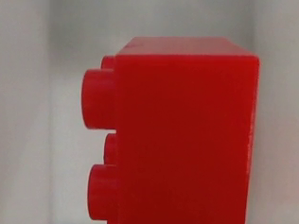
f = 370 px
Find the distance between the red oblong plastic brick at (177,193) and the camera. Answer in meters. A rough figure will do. 0.06 meters
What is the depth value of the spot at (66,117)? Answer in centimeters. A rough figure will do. 18 centimeters
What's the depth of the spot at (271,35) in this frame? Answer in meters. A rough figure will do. 0.15 meters
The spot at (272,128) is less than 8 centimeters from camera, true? no
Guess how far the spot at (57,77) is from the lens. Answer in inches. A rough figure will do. 7 inches
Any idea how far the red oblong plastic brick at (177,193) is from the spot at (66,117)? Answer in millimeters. 133 millimeters
